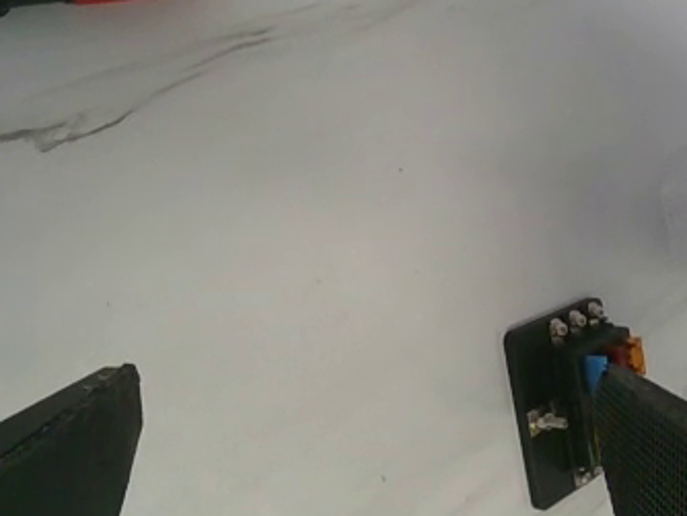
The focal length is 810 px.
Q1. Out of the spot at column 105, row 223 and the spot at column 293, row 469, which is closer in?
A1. The spot at column 105, row 223 is the nearer one.

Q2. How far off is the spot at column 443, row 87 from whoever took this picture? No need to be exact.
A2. It's about 34 centimetres away.

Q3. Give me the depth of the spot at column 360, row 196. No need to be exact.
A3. It's 31 centimetres away.

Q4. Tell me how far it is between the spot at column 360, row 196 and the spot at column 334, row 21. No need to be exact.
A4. Roughly 7 centimetres in a straight line.

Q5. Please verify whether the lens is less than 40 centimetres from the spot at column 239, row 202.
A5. Yes

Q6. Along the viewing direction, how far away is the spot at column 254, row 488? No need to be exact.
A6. The spot at column 254, row 488 sits about 28 centimetres away.

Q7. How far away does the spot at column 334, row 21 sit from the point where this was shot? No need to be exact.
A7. About 31 centimetres from the camera.

